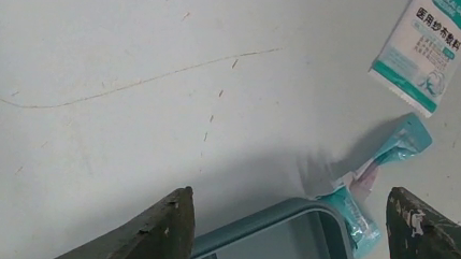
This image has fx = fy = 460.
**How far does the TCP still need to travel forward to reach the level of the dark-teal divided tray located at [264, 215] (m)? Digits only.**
0.06

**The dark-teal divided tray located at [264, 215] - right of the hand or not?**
no

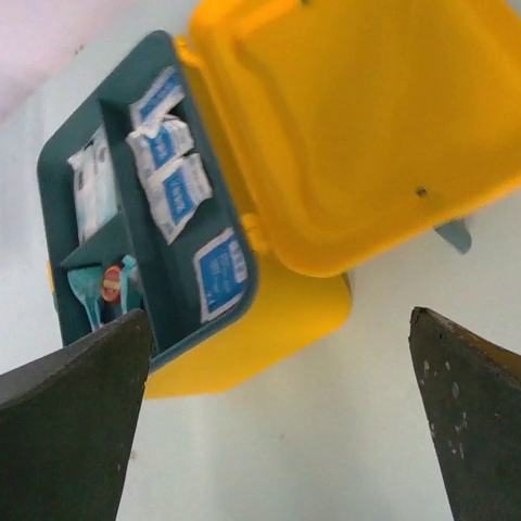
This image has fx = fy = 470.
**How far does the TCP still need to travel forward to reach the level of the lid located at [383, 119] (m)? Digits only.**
0.14

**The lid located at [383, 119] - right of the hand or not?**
yes

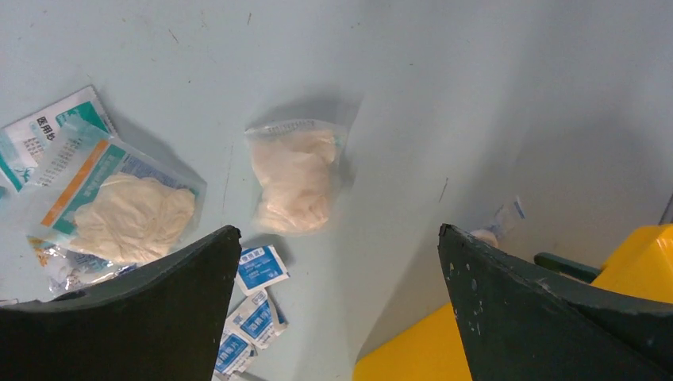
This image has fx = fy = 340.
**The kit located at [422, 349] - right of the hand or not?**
yes

